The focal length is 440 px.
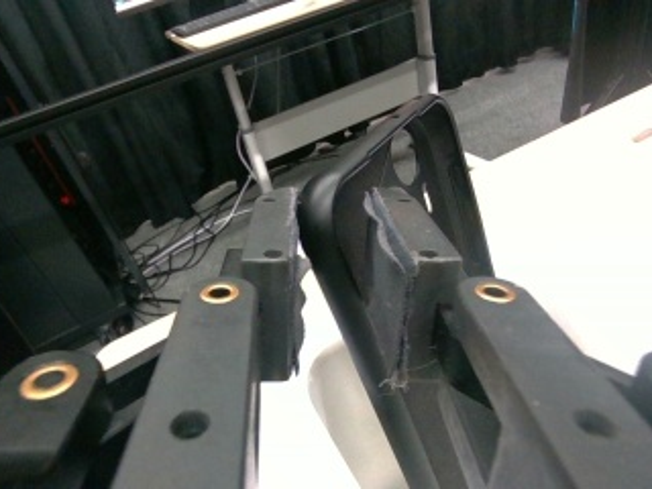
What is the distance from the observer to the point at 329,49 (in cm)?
190.3

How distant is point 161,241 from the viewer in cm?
185.1

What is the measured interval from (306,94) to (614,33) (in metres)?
1.11

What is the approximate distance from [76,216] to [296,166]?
1.07 meters

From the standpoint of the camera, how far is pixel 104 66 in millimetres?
1612

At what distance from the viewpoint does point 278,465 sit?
0.24m

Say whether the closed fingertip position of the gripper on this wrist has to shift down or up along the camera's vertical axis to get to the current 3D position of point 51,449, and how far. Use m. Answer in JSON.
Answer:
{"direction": "down", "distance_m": 0.021}

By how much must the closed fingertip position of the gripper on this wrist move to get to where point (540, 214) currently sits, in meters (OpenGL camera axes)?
(0.162, 0.025, -0.238)

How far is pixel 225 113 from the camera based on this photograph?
190.2 cm

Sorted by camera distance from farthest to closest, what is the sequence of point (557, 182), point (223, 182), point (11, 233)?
point (223, 182), point (11, 233), point (557, 182)

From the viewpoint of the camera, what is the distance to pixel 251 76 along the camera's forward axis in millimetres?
1721

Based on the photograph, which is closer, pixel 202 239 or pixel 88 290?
pixel 88 290

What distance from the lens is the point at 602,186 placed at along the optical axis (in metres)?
0.36

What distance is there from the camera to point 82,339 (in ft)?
4.33

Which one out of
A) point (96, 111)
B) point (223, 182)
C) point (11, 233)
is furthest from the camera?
point (223, 182)

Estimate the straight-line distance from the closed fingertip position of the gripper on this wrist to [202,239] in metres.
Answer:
1.75

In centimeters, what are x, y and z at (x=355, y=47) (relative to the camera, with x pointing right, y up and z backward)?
(13.1, 88.7, -199.8)

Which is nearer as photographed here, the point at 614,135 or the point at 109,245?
the point at 614,135

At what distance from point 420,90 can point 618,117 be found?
138.8 centimetres

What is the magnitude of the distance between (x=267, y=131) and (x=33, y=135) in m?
0.93

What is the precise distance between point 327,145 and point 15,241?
55.08 inches

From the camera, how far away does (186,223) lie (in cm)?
194.6

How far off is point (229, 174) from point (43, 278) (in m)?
1.01

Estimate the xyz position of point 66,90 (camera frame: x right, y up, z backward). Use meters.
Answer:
(-0.986, 0.584, -1.617)

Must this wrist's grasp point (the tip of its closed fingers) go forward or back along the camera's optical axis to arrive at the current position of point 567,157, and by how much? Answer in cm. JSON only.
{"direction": "forward", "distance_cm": 32.3}

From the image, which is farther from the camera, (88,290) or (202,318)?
(88,290)

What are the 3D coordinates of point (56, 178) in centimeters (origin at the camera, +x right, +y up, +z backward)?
(-75.1, 18.4, -118.5)
